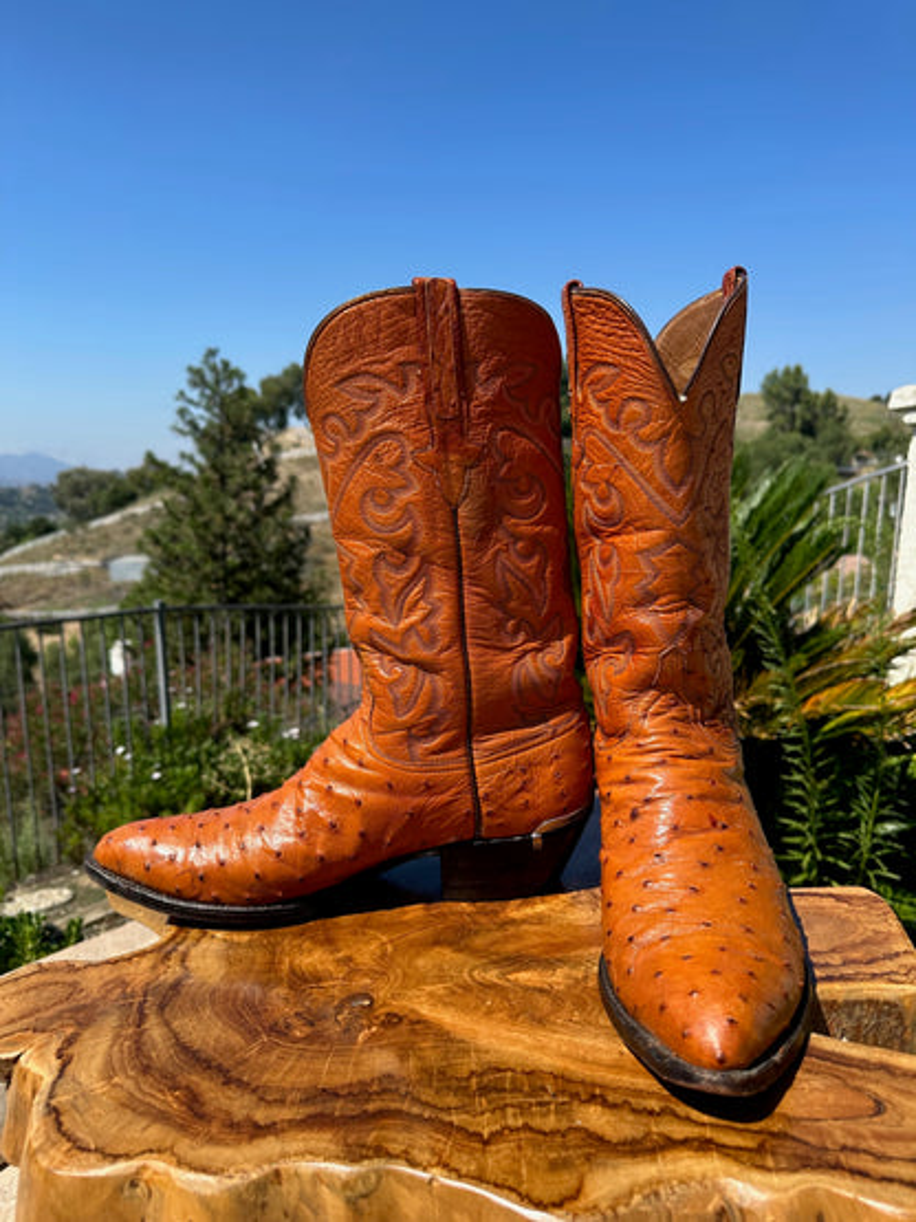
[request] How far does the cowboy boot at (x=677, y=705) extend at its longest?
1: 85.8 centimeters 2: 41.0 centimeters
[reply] 2
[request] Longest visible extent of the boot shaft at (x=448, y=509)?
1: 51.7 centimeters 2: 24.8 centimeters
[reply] 2
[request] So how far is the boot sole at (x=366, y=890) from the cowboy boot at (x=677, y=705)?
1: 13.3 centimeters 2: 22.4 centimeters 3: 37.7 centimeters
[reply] 2
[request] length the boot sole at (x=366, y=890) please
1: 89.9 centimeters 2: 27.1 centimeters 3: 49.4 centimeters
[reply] 2
